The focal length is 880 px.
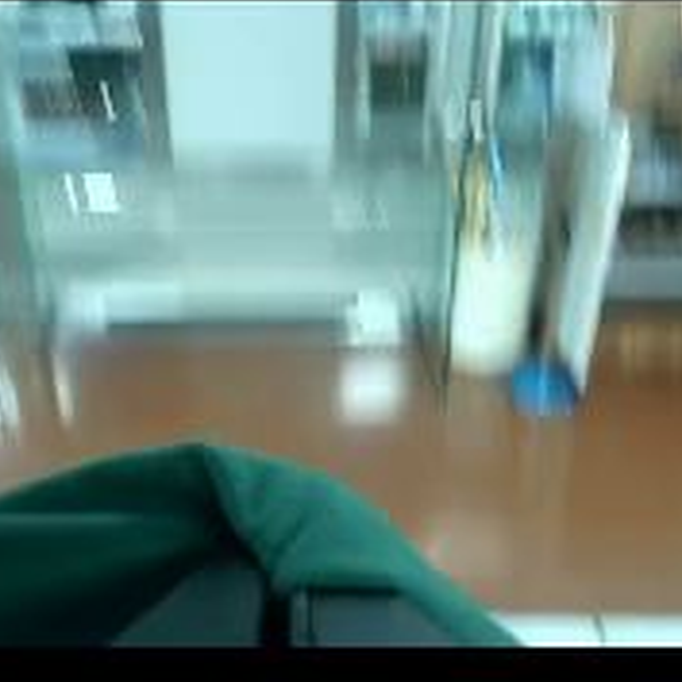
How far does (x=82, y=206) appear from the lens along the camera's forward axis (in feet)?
3.97

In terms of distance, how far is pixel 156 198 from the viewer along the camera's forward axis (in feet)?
3.98

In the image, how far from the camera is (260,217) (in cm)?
123.5

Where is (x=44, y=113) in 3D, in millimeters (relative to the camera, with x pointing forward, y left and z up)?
(1145, 389, 299)

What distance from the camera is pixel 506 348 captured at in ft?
3.90

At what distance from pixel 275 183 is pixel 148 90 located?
0.20 m

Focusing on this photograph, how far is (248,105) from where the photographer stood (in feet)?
3.80

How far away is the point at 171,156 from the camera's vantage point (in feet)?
3.89

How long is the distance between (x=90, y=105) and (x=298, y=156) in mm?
281

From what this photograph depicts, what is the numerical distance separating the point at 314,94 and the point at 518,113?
10.26 inches

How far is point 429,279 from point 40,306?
0.56m

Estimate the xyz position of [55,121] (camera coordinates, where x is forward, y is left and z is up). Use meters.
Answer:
(1.152, 0.376, 0.290)

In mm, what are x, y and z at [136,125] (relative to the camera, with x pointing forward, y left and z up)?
(1164, 271, 286)

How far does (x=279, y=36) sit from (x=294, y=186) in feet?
0.64

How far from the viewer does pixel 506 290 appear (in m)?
1.15

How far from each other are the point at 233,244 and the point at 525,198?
410 mm

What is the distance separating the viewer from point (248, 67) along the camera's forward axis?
1134 mm

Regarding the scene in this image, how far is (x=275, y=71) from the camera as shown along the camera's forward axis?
1137mm
